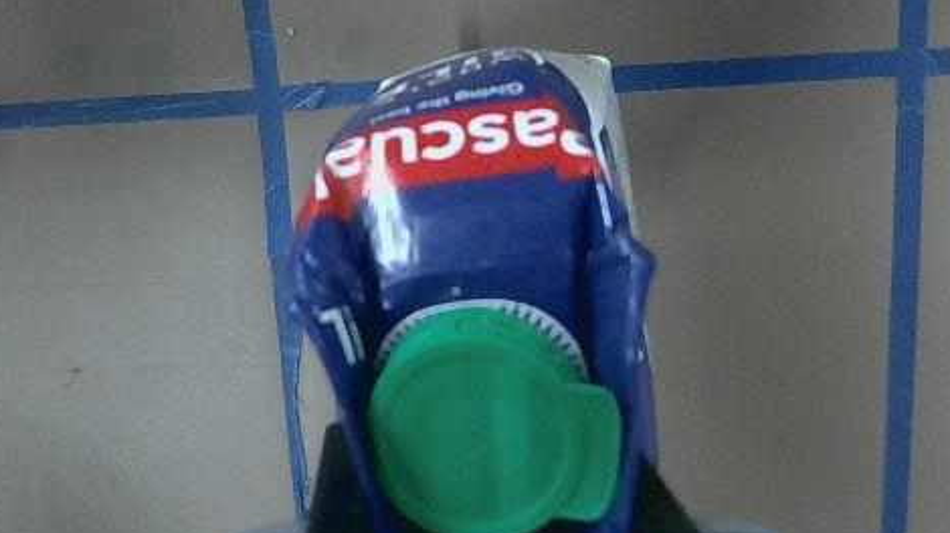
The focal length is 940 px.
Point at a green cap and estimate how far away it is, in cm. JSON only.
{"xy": [494, 439], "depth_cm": 12.5}
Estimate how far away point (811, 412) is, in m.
0.369
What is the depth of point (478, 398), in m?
0.125
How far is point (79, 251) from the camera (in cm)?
38.4
